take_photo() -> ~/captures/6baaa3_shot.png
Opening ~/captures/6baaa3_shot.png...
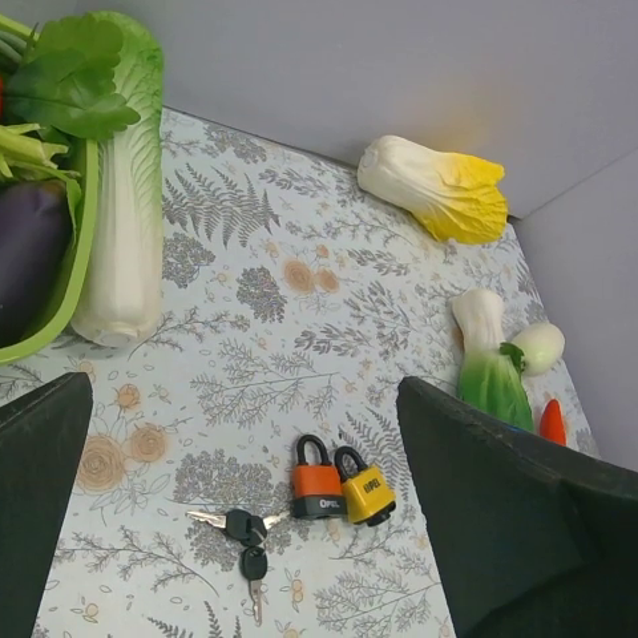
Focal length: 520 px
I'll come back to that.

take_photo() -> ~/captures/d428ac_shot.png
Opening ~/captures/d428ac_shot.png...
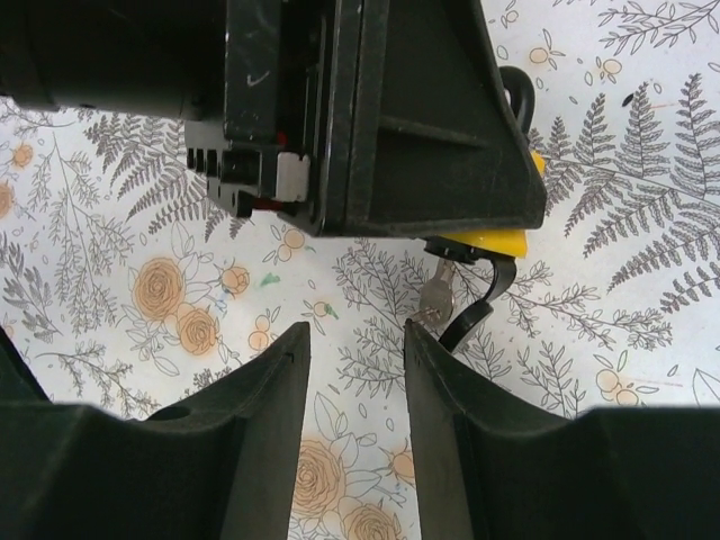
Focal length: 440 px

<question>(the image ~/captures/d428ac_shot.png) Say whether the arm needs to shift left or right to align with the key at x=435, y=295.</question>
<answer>It's right for the key at x=435, y=295.</answer>
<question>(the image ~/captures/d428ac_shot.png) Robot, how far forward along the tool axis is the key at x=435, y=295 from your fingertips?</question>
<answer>5 cm forward.</answer>
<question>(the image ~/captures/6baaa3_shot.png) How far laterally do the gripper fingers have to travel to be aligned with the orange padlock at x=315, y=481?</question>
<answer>I'd say 6 cm right.</answer>
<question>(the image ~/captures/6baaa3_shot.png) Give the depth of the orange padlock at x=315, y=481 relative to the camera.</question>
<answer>The orange padlock at x=315, y=481 sits about 43 cm away.</answer>
